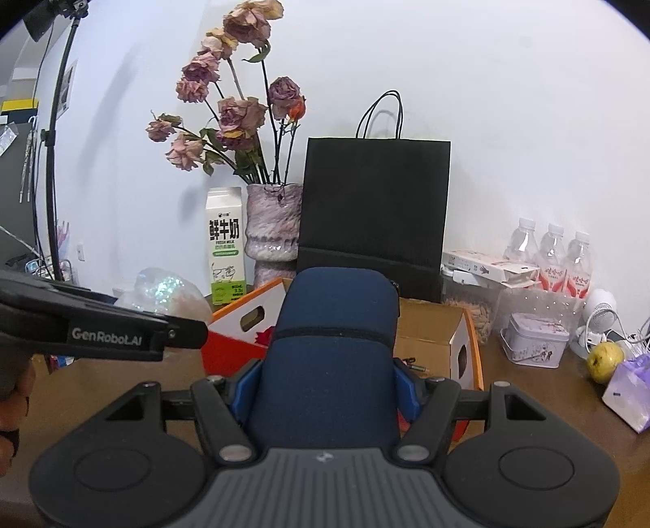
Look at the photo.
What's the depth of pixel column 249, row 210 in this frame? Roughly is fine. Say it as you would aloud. Five hundred fifty-six millimetres
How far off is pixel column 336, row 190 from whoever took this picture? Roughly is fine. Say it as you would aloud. Four hundred ninety-two millimetres
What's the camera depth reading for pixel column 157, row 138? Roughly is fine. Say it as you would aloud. Five hundred twenty-two millimetres
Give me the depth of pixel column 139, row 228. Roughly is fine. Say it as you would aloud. Nine hundred three millimetres
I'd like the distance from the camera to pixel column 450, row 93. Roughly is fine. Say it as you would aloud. Four hundred forty-eight millimetres
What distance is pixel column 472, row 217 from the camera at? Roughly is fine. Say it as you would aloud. Five hundred eleven millimetres
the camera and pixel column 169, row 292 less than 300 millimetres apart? Yes
